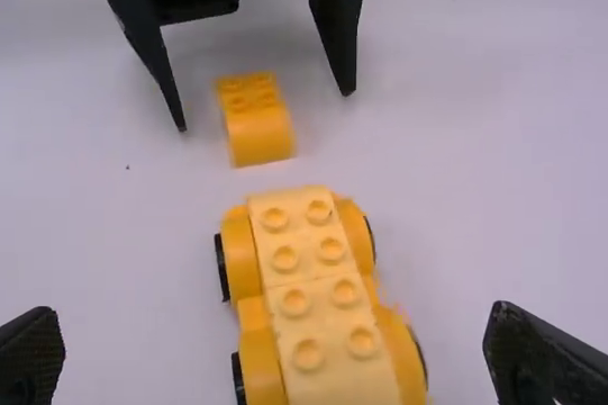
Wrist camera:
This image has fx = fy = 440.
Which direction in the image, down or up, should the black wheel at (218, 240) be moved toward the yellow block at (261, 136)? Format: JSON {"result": "up"}
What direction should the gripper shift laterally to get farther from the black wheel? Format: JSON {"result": "right"}
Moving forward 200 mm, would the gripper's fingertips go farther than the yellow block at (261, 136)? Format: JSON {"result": true}
